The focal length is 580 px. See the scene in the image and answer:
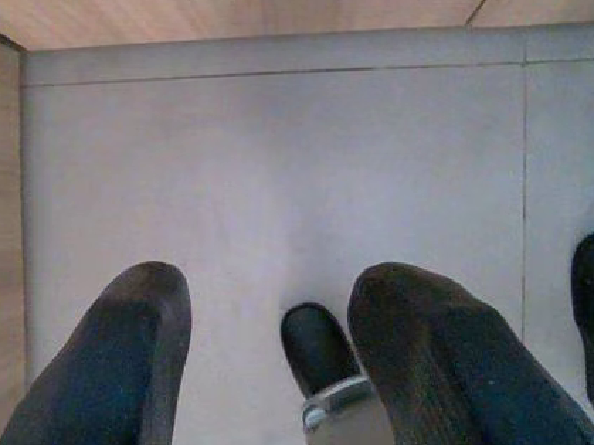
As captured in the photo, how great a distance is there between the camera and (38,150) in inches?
26.38

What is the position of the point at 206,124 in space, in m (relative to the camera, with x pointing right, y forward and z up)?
(-0.107, 0.670, 0.115)

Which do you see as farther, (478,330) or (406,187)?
(406,187)

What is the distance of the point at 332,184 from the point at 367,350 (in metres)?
0.576

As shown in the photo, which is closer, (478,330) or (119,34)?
(478,330)

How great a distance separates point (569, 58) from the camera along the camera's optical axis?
26.13 inches

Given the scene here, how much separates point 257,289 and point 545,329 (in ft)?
1.065

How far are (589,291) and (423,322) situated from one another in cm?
65.2

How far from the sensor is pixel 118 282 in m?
0.082

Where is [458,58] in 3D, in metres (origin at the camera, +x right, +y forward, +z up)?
(0.177, 0.665, 0.181)

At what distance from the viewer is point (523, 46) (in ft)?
2.179

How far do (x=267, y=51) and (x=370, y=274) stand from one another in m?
0.605

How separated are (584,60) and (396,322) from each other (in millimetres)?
678

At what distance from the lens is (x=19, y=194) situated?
0.652m

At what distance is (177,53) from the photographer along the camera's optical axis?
2.191ft

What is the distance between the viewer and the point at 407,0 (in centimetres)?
55.5

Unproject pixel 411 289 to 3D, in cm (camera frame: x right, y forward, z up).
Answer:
(1.7, 8.5, -1.0)

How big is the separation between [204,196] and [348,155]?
17.2 centimetres

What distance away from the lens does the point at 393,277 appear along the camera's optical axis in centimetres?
9.2

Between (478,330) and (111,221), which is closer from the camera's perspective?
(478,330)

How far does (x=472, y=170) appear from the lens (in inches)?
26.25
